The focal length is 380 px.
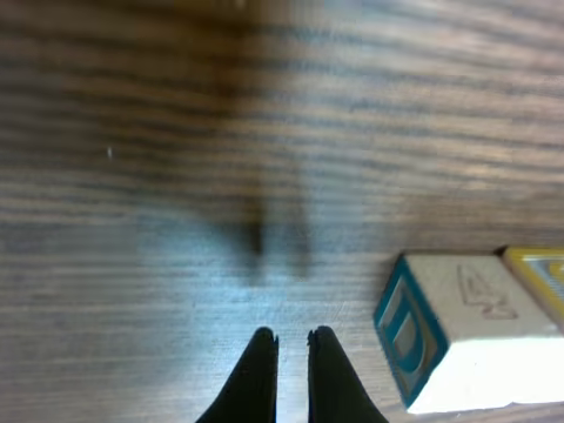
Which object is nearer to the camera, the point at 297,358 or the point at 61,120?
the point at 61,120

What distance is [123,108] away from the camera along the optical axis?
0.235 ft

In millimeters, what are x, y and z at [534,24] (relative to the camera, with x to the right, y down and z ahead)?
(48, -36, 71)

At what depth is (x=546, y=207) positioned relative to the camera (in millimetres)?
101

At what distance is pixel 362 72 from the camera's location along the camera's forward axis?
73 millimetres

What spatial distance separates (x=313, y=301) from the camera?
0.112 meters

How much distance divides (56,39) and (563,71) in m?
0.097

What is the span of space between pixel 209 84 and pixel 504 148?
68mm

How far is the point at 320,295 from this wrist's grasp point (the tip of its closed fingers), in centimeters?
2.1

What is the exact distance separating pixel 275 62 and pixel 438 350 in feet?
0.232

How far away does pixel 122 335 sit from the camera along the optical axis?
4.33 inches

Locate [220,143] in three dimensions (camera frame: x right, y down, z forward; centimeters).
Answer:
(-1.3, -1.4, 7.8)

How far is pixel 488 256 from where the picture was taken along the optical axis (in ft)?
0.353

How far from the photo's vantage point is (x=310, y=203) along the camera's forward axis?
0.296 ft

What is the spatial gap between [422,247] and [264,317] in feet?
0.163

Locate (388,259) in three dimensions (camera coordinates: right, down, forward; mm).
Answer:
(29, 13, 105)

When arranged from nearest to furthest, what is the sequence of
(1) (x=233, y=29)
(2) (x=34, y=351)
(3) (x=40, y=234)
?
(1) (x=233, y=29) < (3) (x=40, y=234) < (2) (x=34, y=351)

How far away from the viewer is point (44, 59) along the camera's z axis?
2.56 inches

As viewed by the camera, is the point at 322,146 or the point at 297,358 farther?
the point at 297,358

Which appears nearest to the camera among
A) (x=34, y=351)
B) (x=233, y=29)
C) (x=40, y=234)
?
(x=233, y=29)

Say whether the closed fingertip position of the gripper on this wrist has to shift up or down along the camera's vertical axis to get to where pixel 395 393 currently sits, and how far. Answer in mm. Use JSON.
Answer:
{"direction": "down", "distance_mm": 39}

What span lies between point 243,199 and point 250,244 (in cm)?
1.4

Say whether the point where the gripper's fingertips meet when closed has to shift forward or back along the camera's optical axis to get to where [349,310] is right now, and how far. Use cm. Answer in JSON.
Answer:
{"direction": "forward", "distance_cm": 2.1}

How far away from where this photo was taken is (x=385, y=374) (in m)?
0.142

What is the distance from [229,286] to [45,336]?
0.177 ft

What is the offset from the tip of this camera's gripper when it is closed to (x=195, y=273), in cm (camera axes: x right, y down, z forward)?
(-2.3, -1.8, 0.4)

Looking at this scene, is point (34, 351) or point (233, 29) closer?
point (233, 29)
